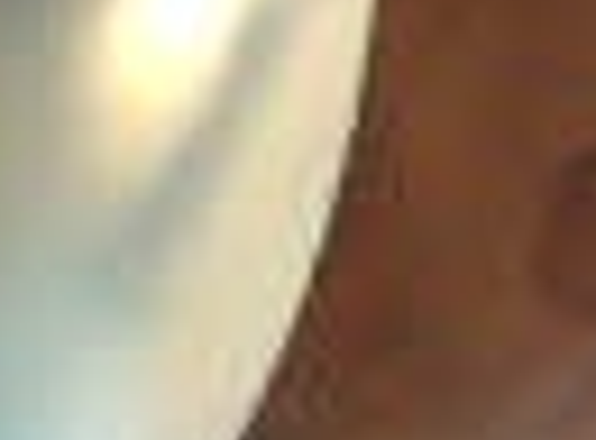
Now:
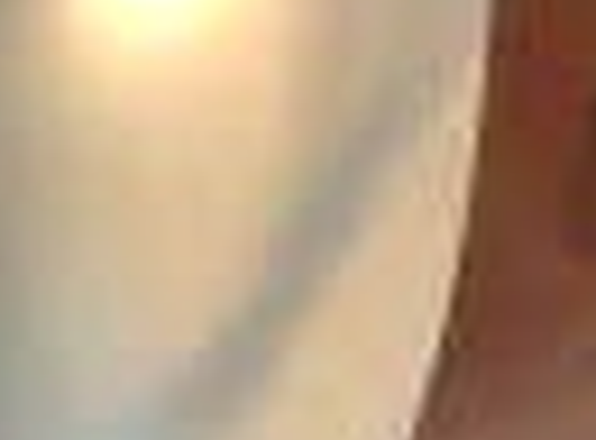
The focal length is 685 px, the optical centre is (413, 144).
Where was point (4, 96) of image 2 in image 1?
out of view
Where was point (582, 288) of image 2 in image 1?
[549, 344]
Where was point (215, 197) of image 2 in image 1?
out of view
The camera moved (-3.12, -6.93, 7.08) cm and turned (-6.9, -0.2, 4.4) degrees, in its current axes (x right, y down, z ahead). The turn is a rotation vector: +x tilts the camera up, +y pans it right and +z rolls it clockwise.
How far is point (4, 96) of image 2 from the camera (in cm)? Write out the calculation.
Match in image 1: out of view, so can't triangulate
Depth ~ 8.8 cm
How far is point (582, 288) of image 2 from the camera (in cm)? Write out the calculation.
Match in image 1: (549, 344)
Lens distortion: too large to triangulate
Depth ~ 141.1 cm
